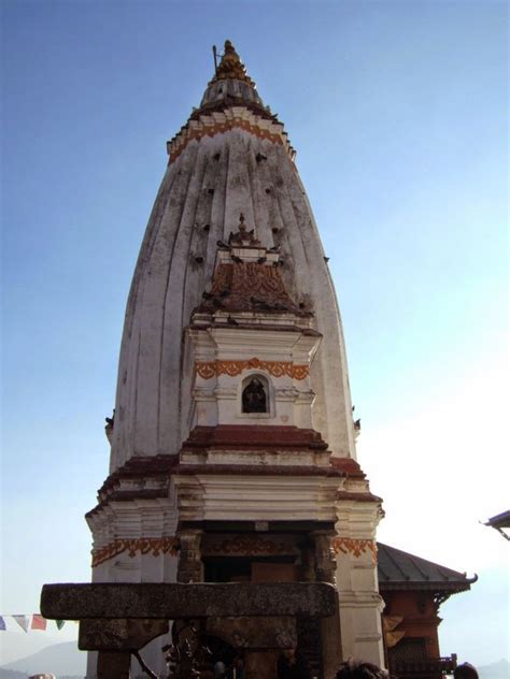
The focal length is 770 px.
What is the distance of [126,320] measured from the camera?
25.0 metres

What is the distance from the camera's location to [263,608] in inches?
266

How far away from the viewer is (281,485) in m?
16.0

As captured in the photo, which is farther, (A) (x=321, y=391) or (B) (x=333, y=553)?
(A) (x=321, y=391)

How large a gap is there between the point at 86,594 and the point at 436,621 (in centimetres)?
1895

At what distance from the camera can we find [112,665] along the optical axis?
22.2ft

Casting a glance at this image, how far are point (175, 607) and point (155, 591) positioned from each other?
0.23 metres

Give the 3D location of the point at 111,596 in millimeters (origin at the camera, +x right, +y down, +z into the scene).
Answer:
(-1257, 2255, 6703)

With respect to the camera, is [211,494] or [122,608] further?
[211,494]

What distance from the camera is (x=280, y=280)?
19.7 meters

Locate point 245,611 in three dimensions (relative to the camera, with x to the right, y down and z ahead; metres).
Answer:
(-0.08, 2.40, 6.74)

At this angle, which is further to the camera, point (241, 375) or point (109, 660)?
point (241, 375)

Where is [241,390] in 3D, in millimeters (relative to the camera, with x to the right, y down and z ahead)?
(-312, 1184, 17750)

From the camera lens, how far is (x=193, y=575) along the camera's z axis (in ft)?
49.6

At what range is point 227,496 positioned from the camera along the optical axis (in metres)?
15.9

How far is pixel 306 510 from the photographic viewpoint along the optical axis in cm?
1591

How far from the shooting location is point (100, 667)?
6.73 meters

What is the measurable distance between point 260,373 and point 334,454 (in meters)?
4.75

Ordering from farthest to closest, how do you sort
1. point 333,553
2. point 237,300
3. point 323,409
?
1. point 323,409
2. point 237,300
3. point 333,553

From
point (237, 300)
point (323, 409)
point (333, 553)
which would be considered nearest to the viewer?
point (333, 553)

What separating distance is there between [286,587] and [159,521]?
13547 millimetres

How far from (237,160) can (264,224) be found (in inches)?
115

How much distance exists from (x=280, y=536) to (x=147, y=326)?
28.9 ft
